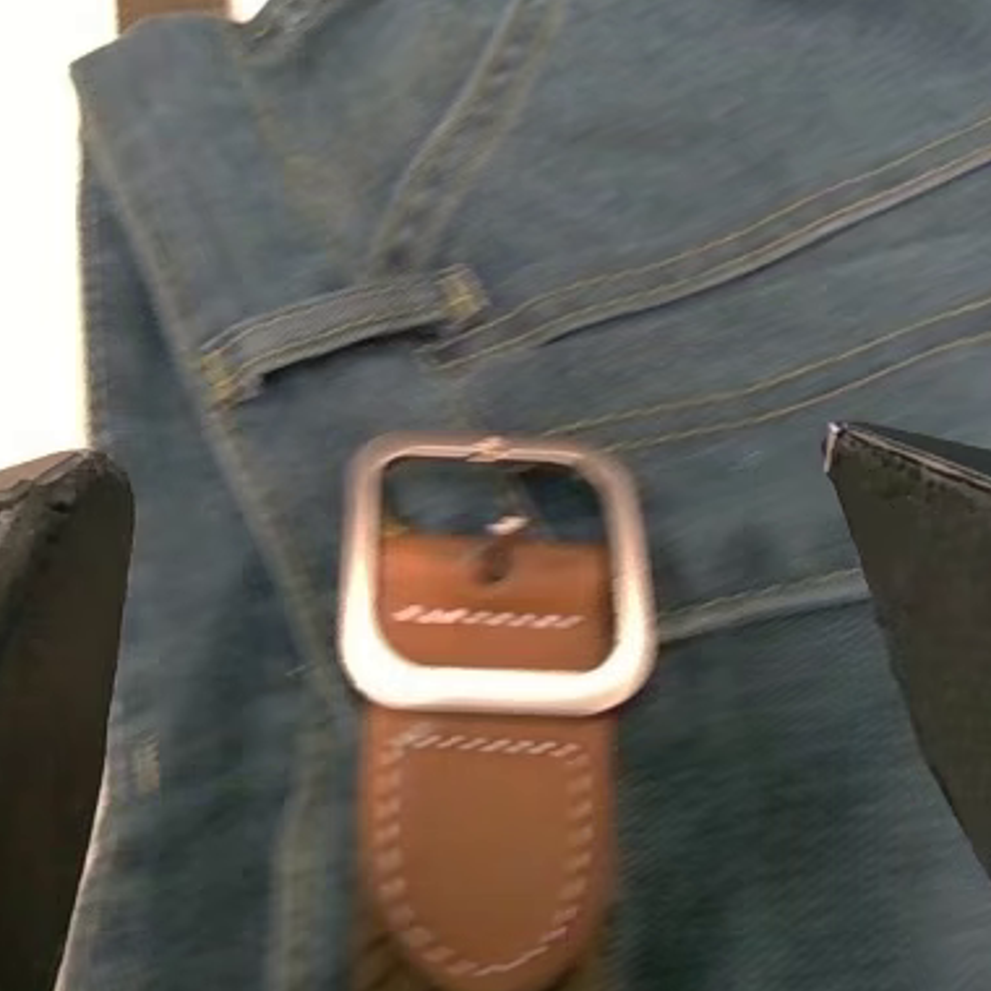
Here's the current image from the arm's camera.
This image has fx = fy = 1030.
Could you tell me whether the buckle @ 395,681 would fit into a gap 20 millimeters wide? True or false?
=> False
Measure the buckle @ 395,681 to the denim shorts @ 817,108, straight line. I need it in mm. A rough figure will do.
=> Roughly 137 millimeters in a straight line.
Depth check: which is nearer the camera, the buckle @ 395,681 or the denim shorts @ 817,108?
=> The buckle is closer.
